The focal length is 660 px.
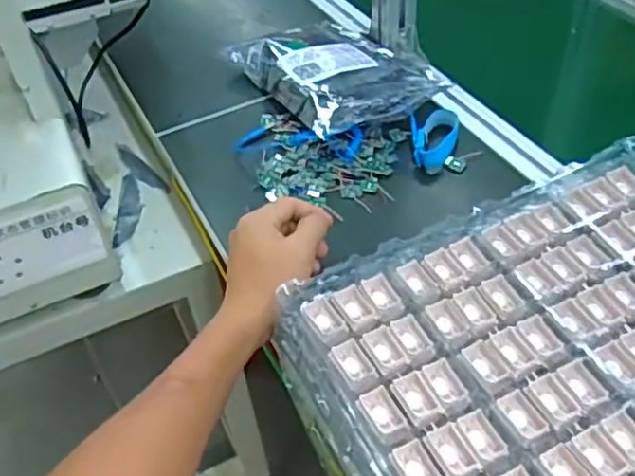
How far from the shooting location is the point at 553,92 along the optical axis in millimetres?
1102

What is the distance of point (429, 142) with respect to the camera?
690 mm

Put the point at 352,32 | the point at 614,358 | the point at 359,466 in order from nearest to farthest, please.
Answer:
the point at 359,466
the point at 614,358
the point at 352,32

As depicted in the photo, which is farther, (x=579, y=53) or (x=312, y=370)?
(x=579, y=53)

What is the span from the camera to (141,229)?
30.00 inches

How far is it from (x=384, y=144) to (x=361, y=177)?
59mm

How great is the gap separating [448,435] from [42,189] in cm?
40.5

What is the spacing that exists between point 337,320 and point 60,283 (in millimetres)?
310

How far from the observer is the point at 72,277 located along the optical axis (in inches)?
25.48

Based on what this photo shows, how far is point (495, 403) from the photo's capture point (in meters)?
0.44

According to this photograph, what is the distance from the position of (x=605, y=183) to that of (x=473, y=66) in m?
0.69

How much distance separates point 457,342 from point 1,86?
0.56m

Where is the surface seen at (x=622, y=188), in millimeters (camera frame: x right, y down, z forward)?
(261, -43, 565)

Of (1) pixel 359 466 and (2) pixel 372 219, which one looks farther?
(2) pixel 372 219

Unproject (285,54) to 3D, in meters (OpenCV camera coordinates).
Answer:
(-0.037, -0.216, 0.775)

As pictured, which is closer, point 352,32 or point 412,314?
point 412,314

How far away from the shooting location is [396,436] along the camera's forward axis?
16.55 inches

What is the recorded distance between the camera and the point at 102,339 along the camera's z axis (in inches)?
43.16

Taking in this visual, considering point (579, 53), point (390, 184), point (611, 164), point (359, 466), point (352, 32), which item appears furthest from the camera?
point (579, 53)

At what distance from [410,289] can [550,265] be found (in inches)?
4.42

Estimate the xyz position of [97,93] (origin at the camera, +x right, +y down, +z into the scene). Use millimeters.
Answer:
(-316, -207, 944)

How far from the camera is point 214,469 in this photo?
1.07 metres

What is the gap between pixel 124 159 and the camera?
2.790 feet
